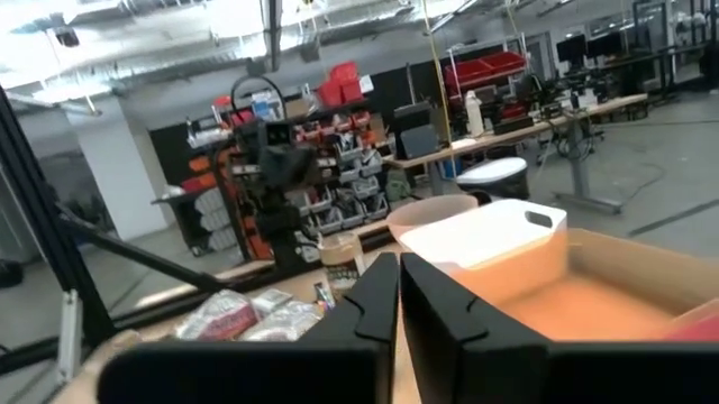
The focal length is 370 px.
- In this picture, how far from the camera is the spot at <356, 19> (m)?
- Approximately 4.780 m.
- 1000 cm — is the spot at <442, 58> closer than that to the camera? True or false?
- true
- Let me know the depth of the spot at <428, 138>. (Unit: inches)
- Looks like 93.8 in.
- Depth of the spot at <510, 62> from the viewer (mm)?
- It's 4420 mm away.
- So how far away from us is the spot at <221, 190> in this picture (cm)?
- Close to 267.1 cm.
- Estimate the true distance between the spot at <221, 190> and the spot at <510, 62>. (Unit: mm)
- 3727 mm
